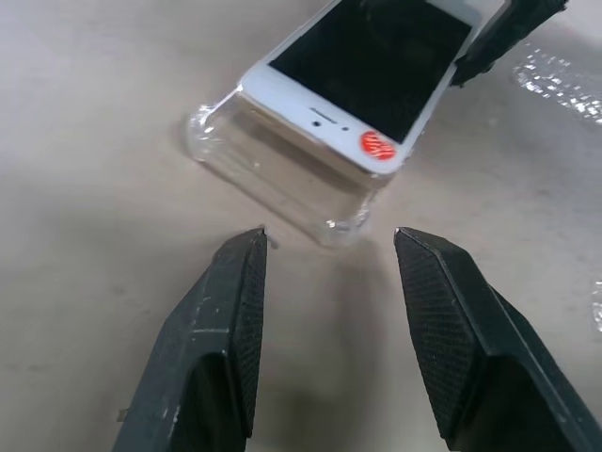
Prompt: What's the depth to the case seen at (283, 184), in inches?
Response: 4.6

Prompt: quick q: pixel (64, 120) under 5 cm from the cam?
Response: No.

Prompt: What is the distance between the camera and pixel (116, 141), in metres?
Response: 0.109

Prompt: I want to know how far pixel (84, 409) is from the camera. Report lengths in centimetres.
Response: 7.5

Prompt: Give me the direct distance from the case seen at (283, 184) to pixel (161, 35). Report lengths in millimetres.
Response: 75

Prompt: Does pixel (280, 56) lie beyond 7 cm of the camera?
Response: Yes.

